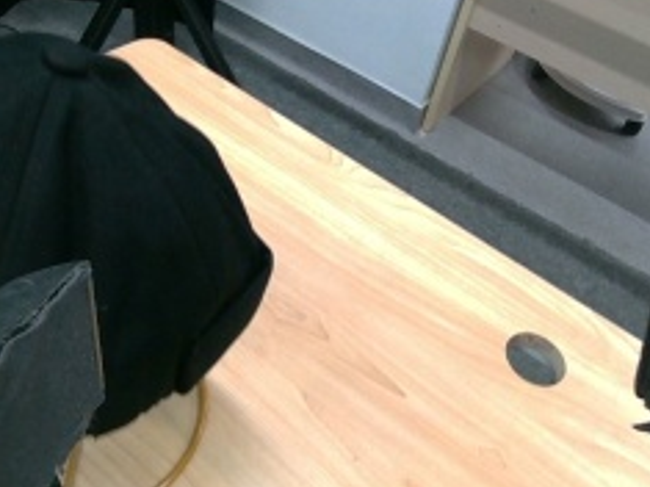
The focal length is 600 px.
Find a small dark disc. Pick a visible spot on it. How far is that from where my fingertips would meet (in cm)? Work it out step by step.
Where the fingertips would meet: pixel (364, 281), depth ≈ 11.2 cm
Small dark disc: pixel (537, 361), depth ≈ 47.9 cm
Ahead = object depth − fingertip depth = 47.9 − 11.2 = 36.7 cm
Right of the fingertips ≈ 16.7 cm
Down from the fingertips ≈ 8.6 cm
Total distance = √(ahead² + right² + down²) = √(36.7² + 16.7² + 8.6²) = 41.2 cm
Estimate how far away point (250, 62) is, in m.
1.78
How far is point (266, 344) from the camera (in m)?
0.45
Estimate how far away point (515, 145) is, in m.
1.70
